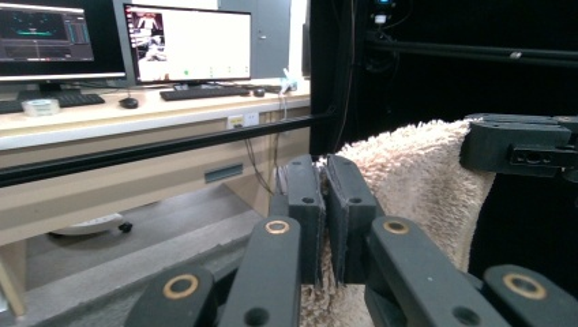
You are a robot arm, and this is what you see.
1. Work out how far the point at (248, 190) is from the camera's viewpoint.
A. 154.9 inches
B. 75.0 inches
B
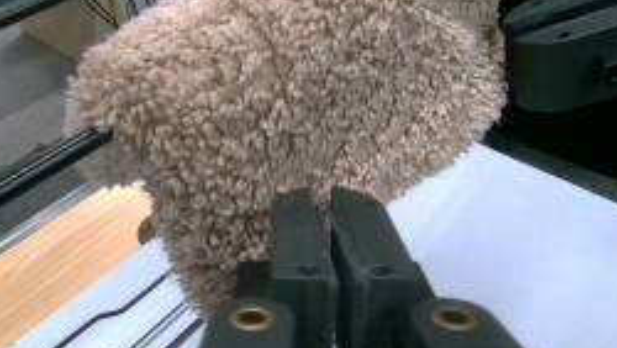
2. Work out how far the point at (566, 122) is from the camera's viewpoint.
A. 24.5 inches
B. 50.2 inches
B
